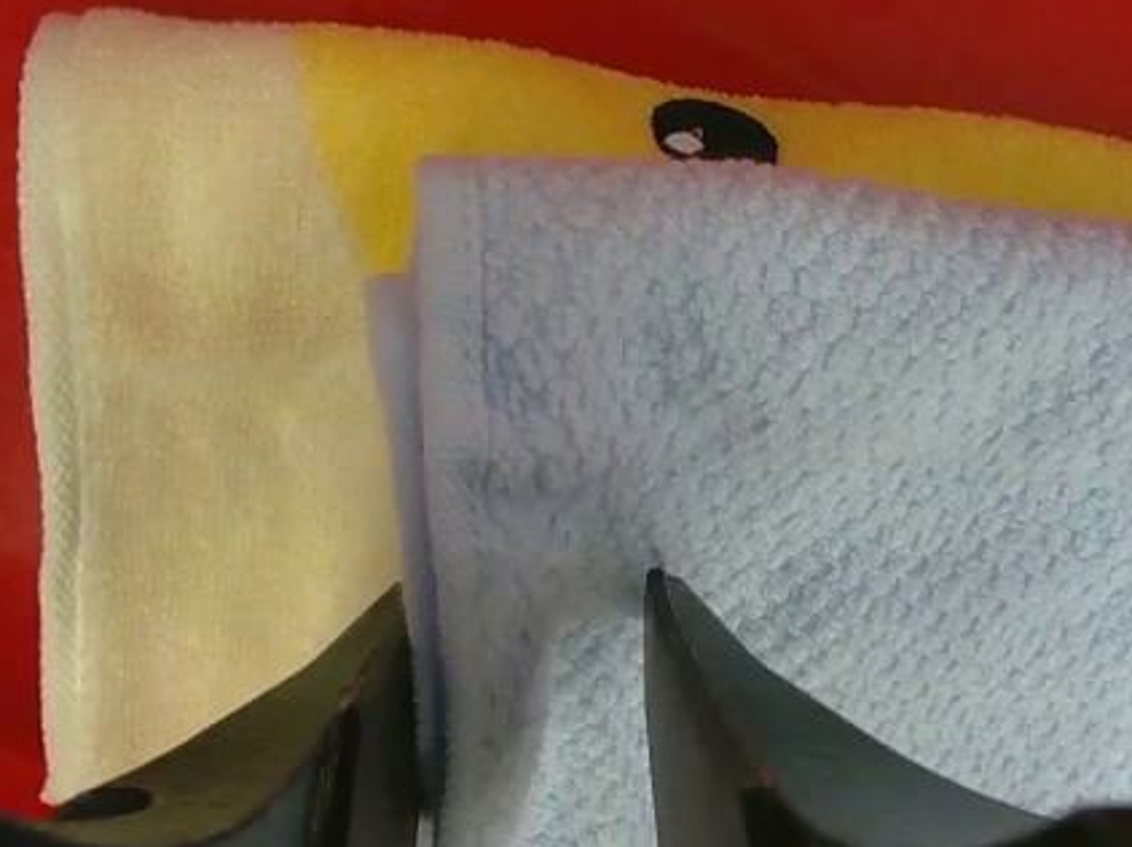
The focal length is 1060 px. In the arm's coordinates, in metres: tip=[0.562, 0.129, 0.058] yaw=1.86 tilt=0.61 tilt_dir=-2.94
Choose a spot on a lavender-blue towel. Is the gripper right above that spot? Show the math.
Lavender-blue towel: pixel (934, 521)
Going straight down, the gripper lands at: (534, 601)
Gap right in the image ~ 0.057 m
Gap up in the image ~ 0.011 m
Image right, in the arm's axes = (cos(yaw), sin(yaw)) = (cos(1.86), sin(1.86)) = (-0.285, 0.958)
Image up, in the arm's axes = (-sin(yaw), cos(yaw)) = (-0.958, -0.285)
Move = gap right * image right + gap up * image up = 0.057 * (-0.285, 0.958) + 0.011 * (-0.958, -0.285) = (-0.027, 0.051) m
Target = tip + move = (0.562, 0.129) + (-0.027, 0.051) = (0.535, 0.180) m
Distance to move = sqrt((-0.027)**2 + 0.051**2) = 0.058 m
Lined up (within 0.02 m)? 0.058 >= 0.02, so no
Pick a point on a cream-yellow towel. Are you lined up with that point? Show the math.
Cream-yellow towel: pixel (183, 440)
Going straight down, the gripper lands at: (534, 601)
Gap right in the image ~ -0.047 m
Gap up in the image ~ 0.023 m
Image right, in the arm's axes = (cos(yaw), sin(yaw)) = (cos(1.86), sin(1.86)) = (-0.285, 0.958)
Image up, in the arm's axes = (-sin(yaw), cos(yaw)) = (-0.958, -0.285)
Move = gap right * image right + gap up * image up = -0.047 * (-0.285, 0.958) + 0.023 * (-0.958, -0.285) = (-0.009, -0.052) m
Target = tip + move = (0.562, 0.129) + (-0.009, -0.052) = (0.553, 0.077) m
Distance to move = sqrt((-0.009)**2 + (-0.052)**2) = 0.053 m
Lined up (within 0.02 m)? 0.053 >= 0.02, so no
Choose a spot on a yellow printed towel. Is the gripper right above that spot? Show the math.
Yellow printed towel: pixel (559, 105)
Going straight down, the gripper lands at: (534, 601)
Gap right in the image ~ 0.004 m
Gap up in the image ~ 0.068 m
Image right, in the arm's axes = (cos(yaw), sin(yaw)) = (cos(1.86), sin(1.86)) = (-0.285, 0.958)
Image up, in the arm's axes = (-sin(yaw), cos(yaw)) = (-0.958, -0.285)
Move = gap right * image right + gap up * image up = 0.004 * (-0.285, 0.958) + 0.068 * (-0.958, -0.285) = (-0.066, -0.016) m
Target = tip + move = (0.562, 0.129) + (-0.066, -0.016) = (0.496, 0.113) m
Distance to move = sqrt((-0.066)**2 + (-0.016)**2) = 0.068 m
Lined up (within 0.02 m)? 0.068 >= 0.02, so no
